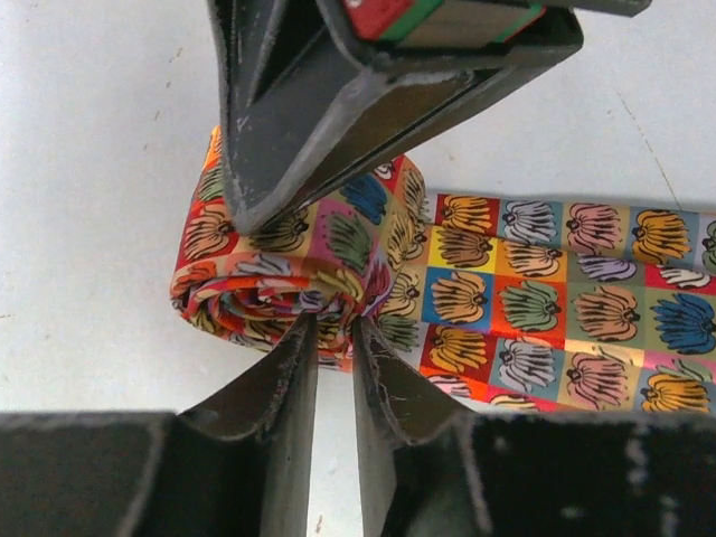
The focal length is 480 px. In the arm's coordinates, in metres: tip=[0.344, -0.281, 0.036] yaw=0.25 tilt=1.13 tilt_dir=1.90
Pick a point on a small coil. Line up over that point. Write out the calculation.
Small coil: pixel (263, 274)
Going straight down, the gripper lands at: (334, 329)
Gap right in the image ≈ -0.012 m
Gap up in the image ≈ 0.010 m
Image right, in the arm's axes = (cos(yaw), sin(yaw)) = (cos(0.25), sin(0.25)) = (0.969, 0.247)
Image up, in the arm's axes = (-sin(yaw), cos(yaw)) = (-0.247, 0.969)
Move = gap right × image right + gap up × image up = -0.012 × (0.969, 0.247) + 0.010 × (-0.247, 0.969) = (-0.014, 0.007) m
New position = tip + move = (0.344, -0.281) + (-0.014, 0.007) = (0.330, -0.274) m
Length of the move = √((-0.014)² + 0.007²) = 0.016 m
Lined up to begin with (within 0.02 m)? 0.016 < 0.02, so yes
